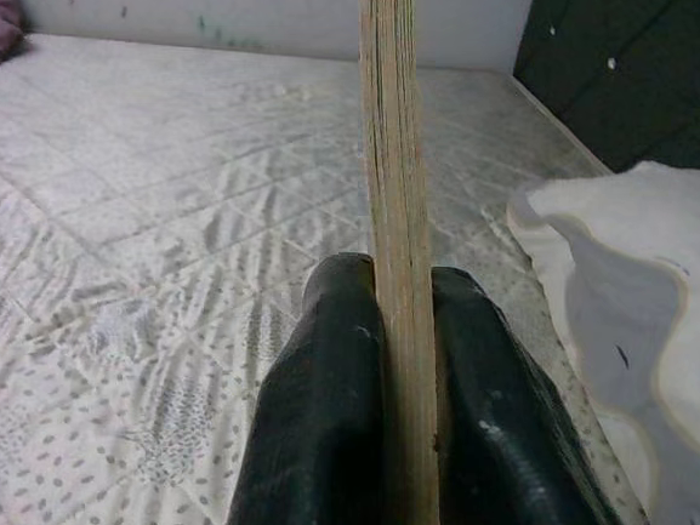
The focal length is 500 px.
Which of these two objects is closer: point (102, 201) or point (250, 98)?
point (102, 201)

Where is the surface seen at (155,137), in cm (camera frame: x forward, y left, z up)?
(84.5, 33.2, 21.4)

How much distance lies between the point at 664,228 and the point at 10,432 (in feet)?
2.070

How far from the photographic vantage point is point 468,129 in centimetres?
101.2

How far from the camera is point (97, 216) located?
2.149 ft

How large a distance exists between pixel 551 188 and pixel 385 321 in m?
0.643

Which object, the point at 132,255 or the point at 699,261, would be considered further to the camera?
the point at 132,255

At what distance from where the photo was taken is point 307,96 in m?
1.060

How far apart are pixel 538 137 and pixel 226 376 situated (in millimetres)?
827

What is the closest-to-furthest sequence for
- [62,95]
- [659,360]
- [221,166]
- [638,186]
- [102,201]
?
[659,360] → [638,186] → [102,201] → [221,166] → [62,95]

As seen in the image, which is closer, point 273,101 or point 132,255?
point 132,255

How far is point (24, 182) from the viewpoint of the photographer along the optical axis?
0.703 metres

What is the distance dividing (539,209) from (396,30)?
59.2 centimetres

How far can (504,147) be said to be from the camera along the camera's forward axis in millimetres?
960

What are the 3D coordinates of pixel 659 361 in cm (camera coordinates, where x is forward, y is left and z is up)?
(41.5, -26.5, -8.5)

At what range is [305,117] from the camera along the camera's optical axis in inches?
38.31

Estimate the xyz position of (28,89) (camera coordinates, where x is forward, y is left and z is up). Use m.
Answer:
(0.946, 0.614, 0.332)

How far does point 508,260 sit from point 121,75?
88.3 centimetres

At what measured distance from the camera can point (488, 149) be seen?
3.094ft

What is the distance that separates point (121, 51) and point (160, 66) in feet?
0.439

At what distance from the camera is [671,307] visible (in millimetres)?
431

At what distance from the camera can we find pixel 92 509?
1.224ft

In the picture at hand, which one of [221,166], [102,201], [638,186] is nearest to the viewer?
[638,186]
